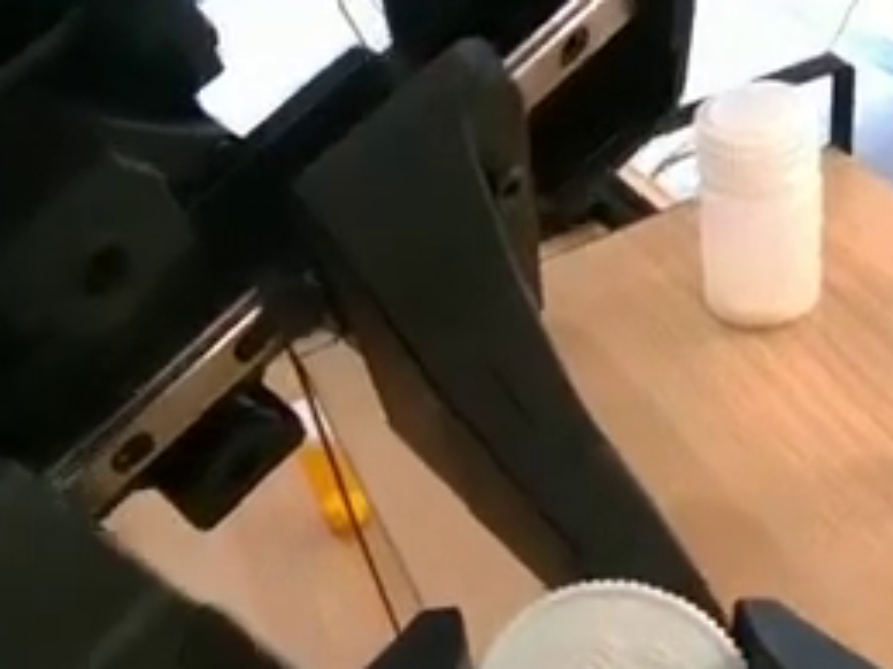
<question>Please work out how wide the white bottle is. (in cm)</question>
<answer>~3.4cm</answer>
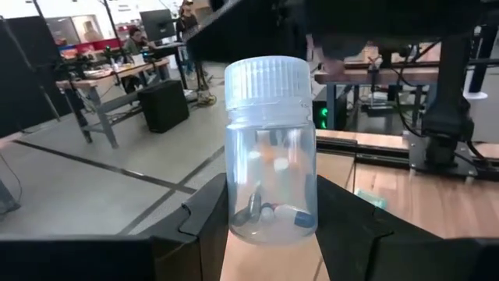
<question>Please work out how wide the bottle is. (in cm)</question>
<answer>~3.3cm</answer>
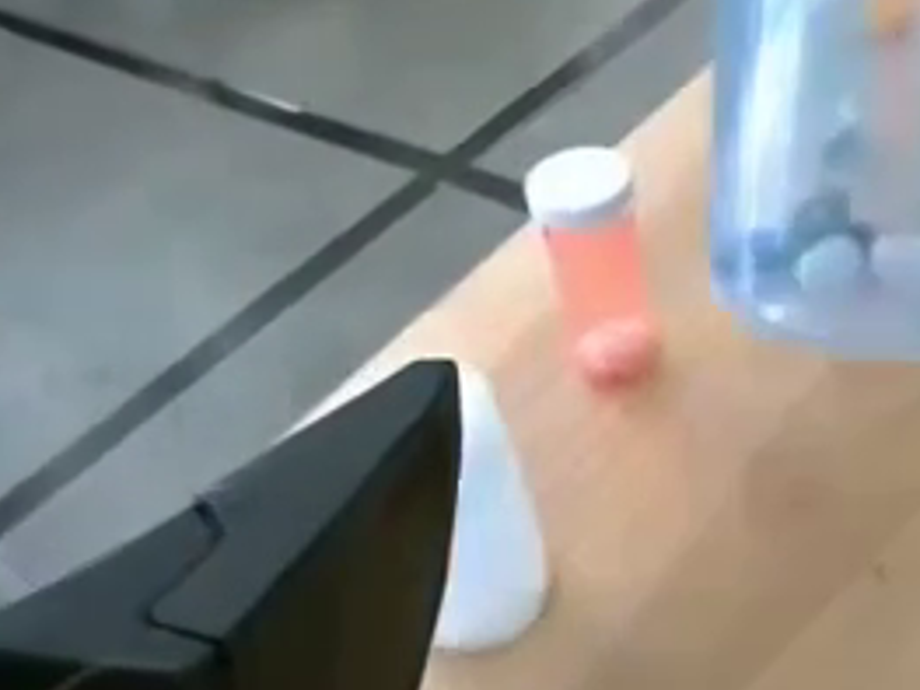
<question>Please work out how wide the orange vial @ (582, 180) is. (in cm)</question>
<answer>~2.2cm</answer>
